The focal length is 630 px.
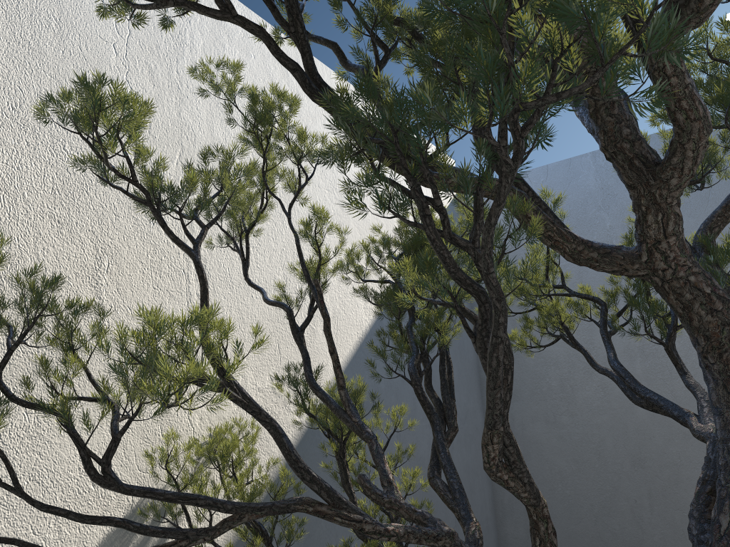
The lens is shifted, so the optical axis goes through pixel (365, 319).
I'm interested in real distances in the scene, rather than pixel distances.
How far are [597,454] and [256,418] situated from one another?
11.0 ft

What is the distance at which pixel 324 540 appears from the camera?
9.26 ft

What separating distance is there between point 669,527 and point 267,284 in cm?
294

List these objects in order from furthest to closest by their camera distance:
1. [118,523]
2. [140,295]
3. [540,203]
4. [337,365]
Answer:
[140,295]
[337,365]
[540,203]
[118,523]

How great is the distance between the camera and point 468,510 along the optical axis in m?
1.68

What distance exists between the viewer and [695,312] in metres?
1.36

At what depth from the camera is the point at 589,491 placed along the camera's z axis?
164 inches

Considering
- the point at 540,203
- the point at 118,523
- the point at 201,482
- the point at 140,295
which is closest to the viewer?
the point at 118,523

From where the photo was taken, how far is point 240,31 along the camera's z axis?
2.91 m

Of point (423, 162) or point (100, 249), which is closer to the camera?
point (423, 162)

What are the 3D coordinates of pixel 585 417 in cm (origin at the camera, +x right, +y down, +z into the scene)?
(148, 66, 422)

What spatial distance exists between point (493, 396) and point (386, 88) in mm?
597

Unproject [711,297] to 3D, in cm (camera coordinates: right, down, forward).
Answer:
(74, -5, 134)

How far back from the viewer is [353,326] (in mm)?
3313

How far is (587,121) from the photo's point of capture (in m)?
1.42

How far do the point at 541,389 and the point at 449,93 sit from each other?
3512 mm

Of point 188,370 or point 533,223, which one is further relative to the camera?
point 533,223

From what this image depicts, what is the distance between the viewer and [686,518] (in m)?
3.85

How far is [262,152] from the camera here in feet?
6.75

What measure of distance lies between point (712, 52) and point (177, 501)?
179 centimetres

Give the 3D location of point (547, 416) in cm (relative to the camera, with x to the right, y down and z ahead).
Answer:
(126, 67, 436)

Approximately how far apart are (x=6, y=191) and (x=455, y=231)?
4.71 ft
